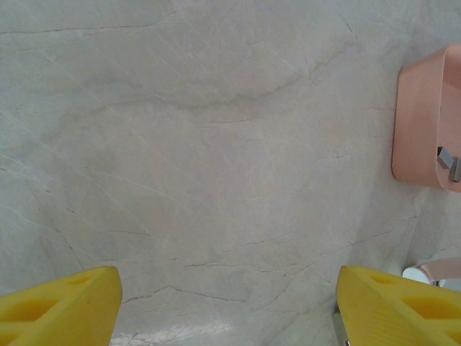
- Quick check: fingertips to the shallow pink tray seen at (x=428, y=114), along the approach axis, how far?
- 17.2 cm from the fingertips.
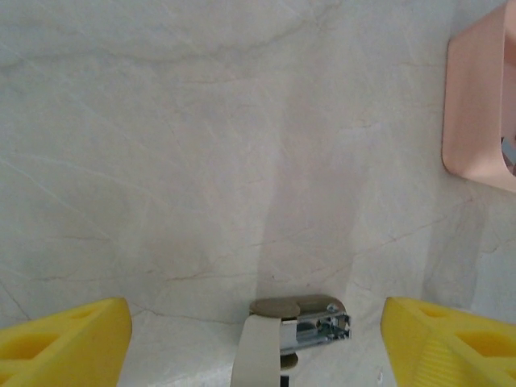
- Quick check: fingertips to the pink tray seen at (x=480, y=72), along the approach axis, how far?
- 16.9 cm from the fingertips.
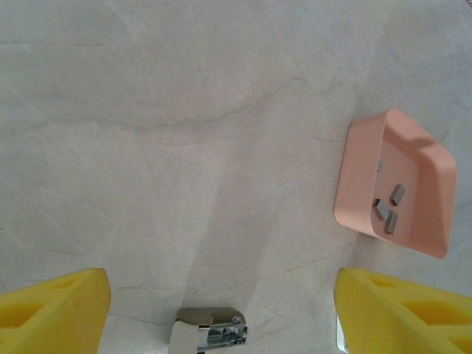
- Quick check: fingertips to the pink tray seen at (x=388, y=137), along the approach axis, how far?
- 27.5 cm from the fingertips.
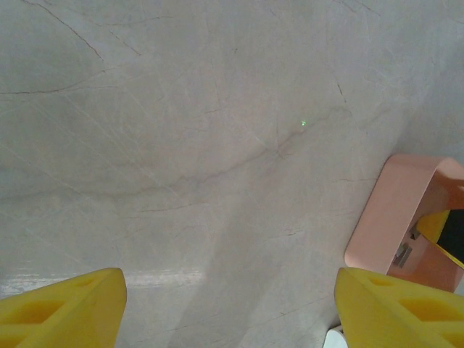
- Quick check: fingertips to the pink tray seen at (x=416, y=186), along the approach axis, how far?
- 13.5 cm from the fingertips.
